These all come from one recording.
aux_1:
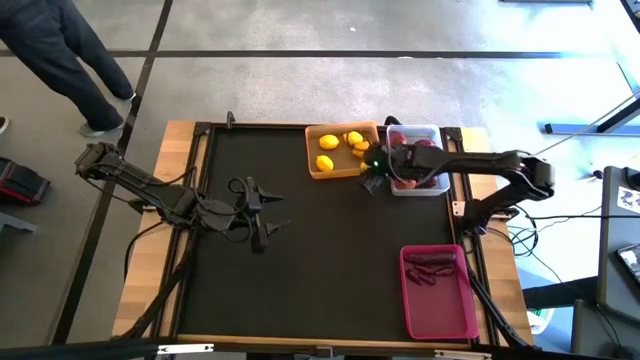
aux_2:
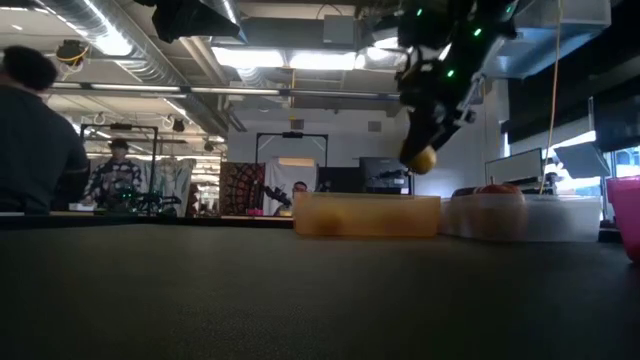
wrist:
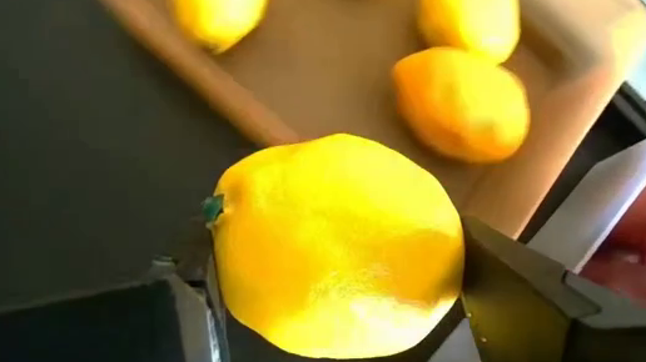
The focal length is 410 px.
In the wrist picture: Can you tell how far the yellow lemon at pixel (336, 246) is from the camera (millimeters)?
approximately 84 millimetres
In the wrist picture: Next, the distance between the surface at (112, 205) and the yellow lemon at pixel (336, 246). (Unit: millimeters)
approximately 186 millimetres
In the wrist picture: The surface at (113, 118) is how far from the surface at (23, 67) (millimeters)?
approximately 61 millimetres
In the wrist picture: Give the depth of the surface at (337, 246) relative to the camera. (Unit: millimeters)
approximately 84 millimetres
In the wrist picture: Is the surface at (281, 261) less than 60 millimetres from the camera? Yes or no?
no
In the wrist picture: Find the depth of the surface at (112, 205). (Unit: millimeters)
approximately 227 millimetres
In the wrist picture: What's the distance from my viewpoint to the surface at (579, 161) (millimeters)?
approximately 264 millimetres
